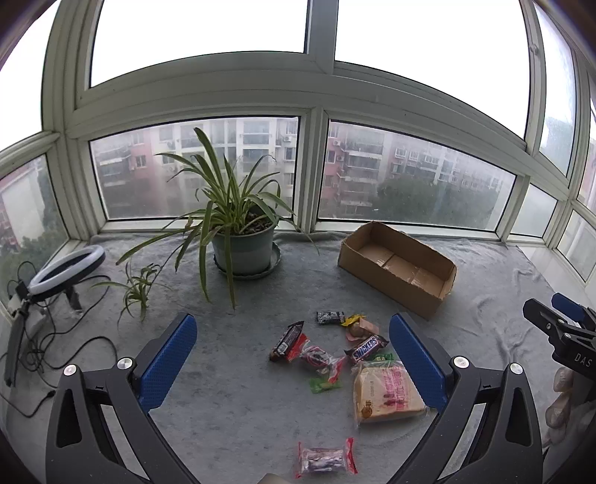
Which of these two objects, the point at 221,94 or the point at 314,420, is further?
the point at 221,94

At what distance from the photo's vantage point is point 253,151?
522 mm

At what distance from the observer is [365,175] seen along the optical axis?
0.578m

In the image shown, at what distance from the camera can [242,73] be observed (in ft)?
1.166

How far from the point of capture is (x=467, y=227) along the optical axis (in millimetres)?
698

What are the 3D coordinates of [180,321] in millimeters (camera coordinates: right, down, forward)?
(-53, 35, 93)

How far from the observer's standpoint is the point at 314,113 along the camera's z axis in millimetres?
429

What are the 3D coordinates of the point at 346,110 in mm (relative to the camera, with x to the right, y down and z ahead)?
(114, -295, 422)

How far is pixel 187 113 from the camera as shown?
0.415m

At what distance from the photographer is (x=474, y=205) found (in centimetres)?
64.2

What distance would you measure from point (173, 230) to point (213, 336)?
37.2 centimetres

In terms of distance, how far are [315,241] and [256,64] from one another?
45.3 cm

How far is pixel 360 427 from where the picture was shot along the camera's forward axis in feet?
0.763

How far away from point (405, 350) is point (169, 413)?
324mm

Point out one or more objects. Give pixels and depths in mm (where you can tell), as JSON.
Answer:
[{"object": "grey cloth-covered window ledge", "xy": [484, 298]}, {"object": "saucer", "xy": [275, 262], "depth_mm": 512}]

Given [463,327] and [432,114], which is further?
[432,114]

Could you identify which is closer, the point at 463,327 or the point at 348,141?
the point at 463,327

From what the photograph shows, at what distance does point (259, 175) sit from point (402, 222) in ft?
1.507
